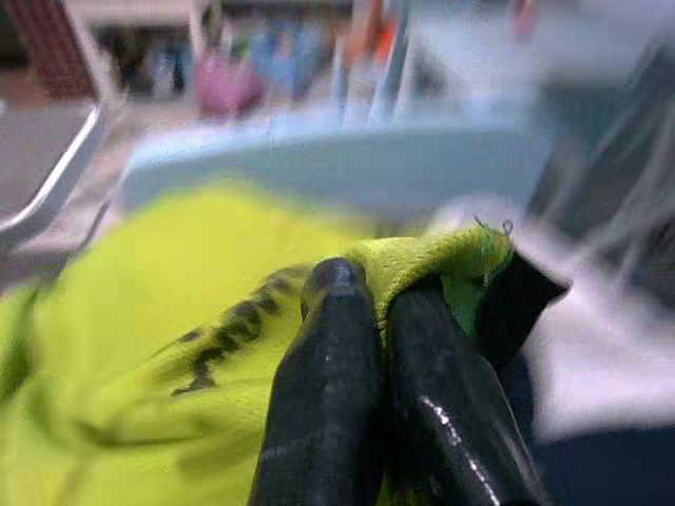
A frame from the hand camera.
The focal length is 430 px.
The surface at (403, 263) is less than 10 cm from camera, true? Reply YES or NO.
YES.
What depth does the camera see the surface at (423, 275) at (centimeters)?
Around 7.8 cm.
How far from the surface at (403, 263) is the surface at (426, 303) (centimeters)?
Around 1.2 cm.
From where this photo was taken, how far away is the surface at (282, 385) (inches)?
Around 2.5 in.
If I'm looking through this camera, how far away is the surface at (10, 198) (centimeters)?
Around 62.0 cm.
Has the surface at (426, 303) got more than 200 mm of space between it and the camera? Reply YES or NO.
NO.
